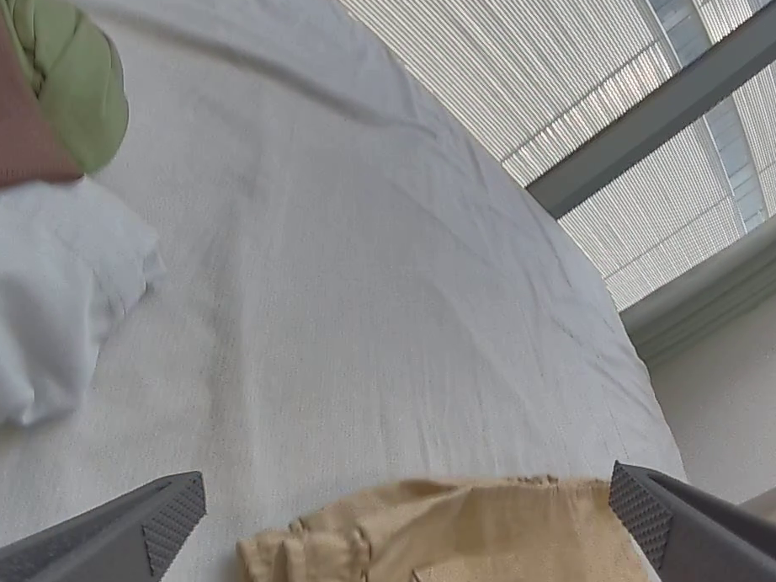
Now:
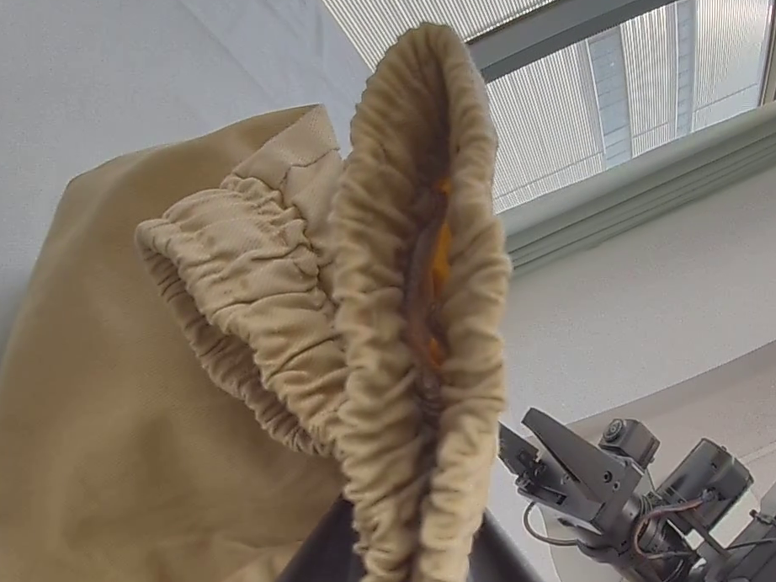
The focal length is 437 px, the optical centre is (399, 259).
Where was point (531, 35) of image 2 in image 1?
[658, 117]
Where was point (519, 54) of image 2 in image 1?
[647, 140]
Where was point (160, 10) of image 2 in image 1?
[384, 198]
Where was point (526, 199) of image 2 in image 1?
[673, 272]
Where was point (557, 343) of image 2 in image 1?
[730, 418]
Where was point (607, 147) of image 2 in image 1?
[748, 207]
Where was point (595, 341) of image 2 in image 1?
[769, 410]
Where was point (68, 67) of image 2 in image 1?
[351, 283]
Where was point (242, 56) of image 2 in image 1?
[445, 219]
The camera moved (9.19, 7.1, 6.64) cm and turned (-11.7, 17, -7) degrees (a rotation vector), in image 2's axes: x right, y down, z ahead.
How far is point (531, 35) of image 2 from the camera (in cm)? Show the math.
In image 1: (658, 117)
Lens distortion: too large to triangulate
Depth ≈ 126.6 cm
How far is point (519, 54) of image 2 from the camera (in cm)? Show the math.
In image 1: (647, 140)
Lens distortion: too large to triangulate
Depth ≈ 128.0 cm
